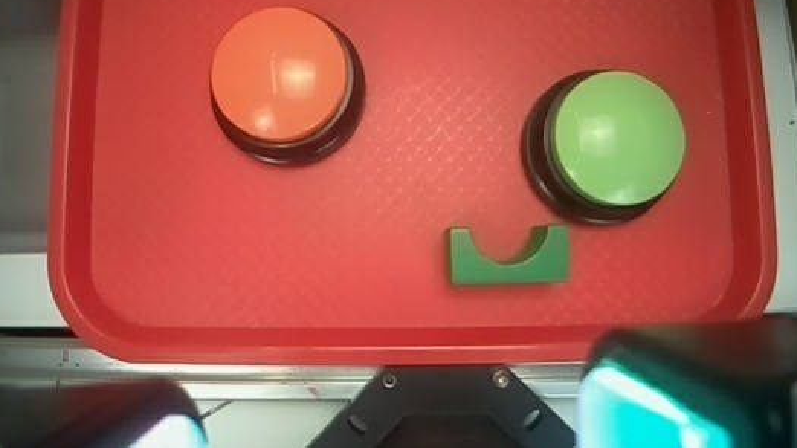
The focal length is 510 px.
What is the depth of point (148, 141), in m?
0.29
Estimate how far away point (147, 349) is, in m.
0.27
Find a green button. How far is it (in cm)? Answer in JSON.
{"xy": [614, 138], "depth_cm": 25.8}
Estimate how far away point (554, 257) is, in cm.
26.1
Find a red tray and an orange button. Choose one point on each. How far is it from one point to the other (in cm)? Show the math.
Red tray: at (413, 314), depth ≈ 28.7 cm
Orange button: at (283, 75), depth ≈ 25.9 cm
Offset across the image ≈ 14.4 cm
Depth offset = 28.7 − 25.9 = 2.8 cm
Distance = √(offset across the image² + depth offset²) = √(14.4² + 2.8²) = 14.7 cm
